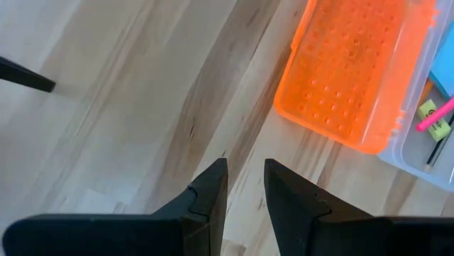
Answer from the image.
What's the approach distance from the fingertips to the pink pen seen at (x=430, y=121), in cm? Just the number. 16.2
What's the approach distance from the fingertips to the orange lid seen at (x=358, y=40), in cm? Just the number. 19.9
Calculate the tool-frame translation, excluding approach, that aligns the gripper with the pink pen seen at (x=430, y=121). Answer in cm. right 23.0 and down 2.8
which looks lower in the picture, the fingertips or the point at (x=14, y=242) the point at (x=14, y=242)
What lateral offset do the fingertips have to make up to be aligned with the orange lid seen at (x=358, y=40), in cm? right 14.6
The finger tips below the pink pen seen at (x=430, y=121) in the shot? yes
